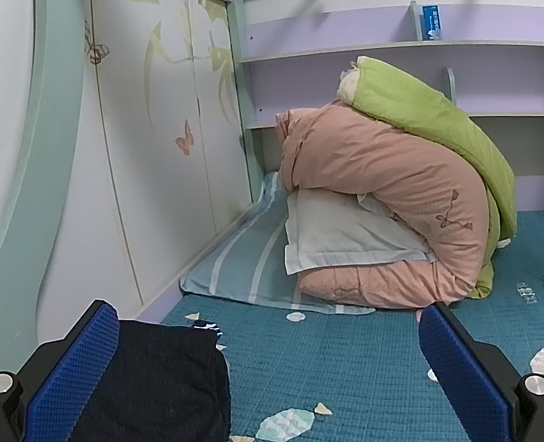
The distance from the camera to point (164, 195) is 875 millimeters.
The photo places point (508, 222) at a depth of 840 millimeters.
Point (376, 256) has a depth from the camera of 801 millimeters.
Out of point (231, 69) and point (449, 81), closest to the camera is point (449, 81).
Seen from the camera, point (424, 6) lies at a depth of 998 millimeters.
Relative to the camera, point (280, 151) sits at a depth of 1393 millimeters.
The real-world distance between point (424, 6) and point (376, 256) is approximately 826 millimeters.
